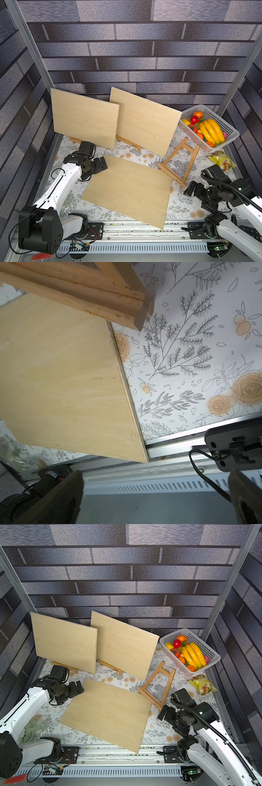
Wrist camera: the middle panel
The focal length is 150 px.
**Question:** What is the distance between the camera and the spot at pixel x=1, y=494?
(A) 8.1 inches
(B) 14.5 inches
(C) 25.9 inches
(D) 4.5 inches
**Answer:** C

**Question:** What is the distance between the camera and the board at x=44, y=375?
(A) 12.6 inches
(B) 19.6 inches
**Answer:** A

**Question:** What is the distance between the camera and the spot at pixel x=149, y=386?
(A) 14.9 inches
(B) 8.6 inches
(C) 25.8 inches
**Answer:** B

